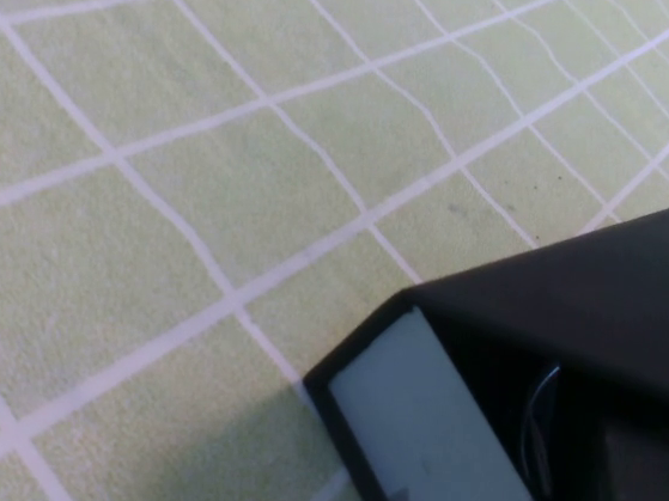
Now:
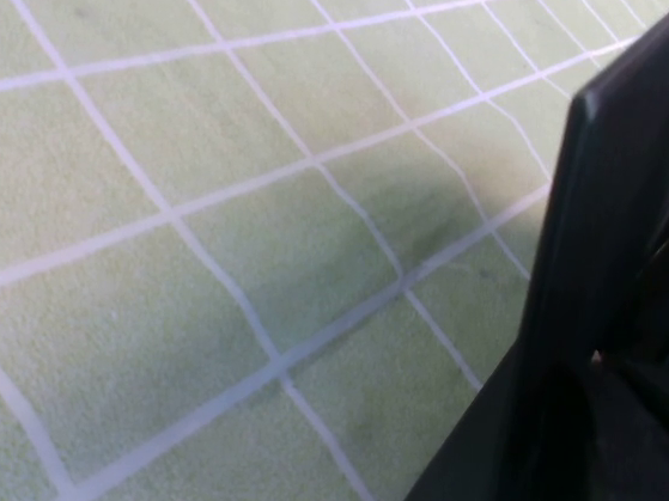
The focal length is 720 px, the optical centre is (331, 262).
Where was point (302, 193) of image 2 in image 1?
[255, 132]
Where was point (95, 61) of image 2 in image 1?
[30, 8]
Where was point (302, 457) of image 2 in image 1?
[261, 388]
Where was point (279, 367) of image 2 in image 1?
[234, 302]
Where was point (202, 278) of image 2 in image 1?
[149, 216]
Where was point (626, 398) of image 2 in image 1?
on the gripper
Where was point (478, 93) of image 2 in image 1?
[442, 34]
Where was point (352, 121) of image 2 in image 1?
[308, 62]
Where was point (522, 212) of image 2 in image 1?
[493, 148]
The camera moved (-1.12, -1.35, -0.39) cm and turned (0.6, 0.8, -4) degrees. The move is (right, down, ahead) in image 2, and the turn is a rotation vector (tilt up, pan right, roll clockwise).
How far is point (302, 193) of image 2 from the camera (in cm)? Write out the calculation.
Match in image 1: (255, 132)
Lens distortion: small
With the camera's turn undone = (255, 132) rotated by (-0.6, -0.8, 4) degrees = (254, 134)
Disparity in y = 134 - 193 = -59 px
Pixels from centre = 134 - 262 = -128 px
Depth = (focal length * move down - pixels from centre * move ahead) / disparity = (720 * (-1.35) - (-128) * (-0.39)) / (-59) = (-972 - 49.92) / (-59) = -1021.92 / (-59) = 17.3 cm
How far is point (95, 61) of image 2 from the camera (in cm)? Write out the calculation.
Match in image 1: (30, 8)
Lens distortion: small
With the camera's turn undone = (30, 8) rotated by (-0.6, -0.8, 4) degrees = (38, -6)
Disparity in y = -6 - 61 = -67 px
Pixels from centre = -6 - 262 = -268 px
Depth = (focal length * move down - pixels from centre * move ahead) / disparity = (720 * (-1.35) - (-268) * (-0.39)) / (-67) = (-972 - 104.52) / (-67) = -1076.52 / (-67) = 16.1 cm
